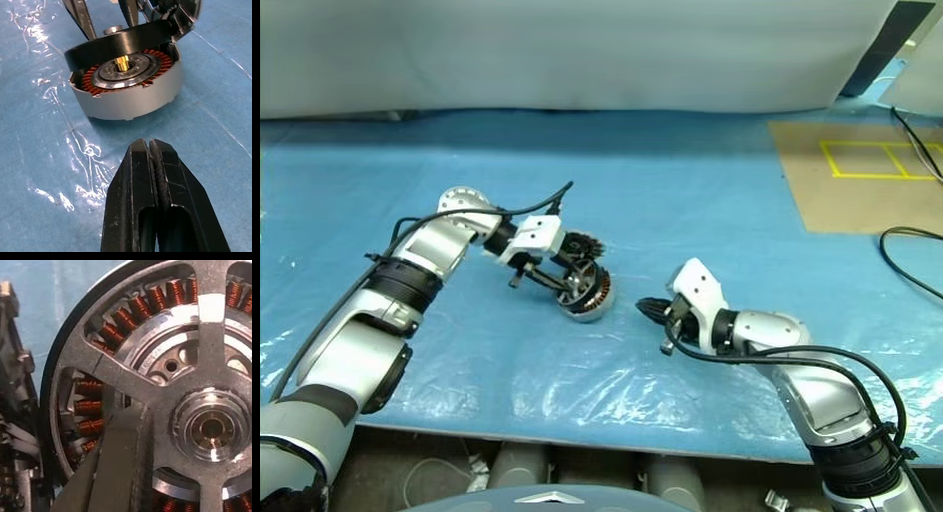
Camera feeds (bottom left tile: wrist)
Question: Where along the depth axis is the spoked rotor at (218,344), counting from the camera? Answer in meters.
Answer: 0.097

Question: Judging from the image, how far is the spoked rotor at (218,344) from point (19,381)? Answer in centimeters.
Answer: 5.3

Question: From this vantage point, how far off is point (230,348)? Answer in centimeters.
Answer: 10.9

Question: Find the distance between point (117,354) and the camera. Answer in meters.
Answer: 0.114

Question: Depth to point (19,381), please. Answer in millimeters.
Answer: 113

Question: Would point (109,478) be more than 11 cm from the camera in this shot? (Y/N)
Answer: N

